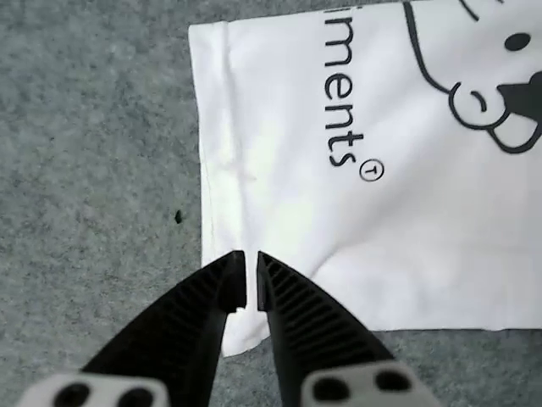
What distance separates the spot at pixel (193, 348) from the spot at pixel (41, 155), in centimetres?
16.8 cm.
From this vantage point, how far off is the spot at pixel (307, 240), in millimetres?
197 mm.
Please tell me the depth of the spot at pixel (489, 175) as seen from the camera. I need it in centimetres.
18.4 cm.
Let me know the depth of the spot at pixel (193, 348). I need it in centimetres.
8.8 cm.
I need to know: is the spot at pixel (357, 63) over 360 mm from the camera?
No.
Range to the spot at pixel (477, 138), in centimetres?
18.7 cm.
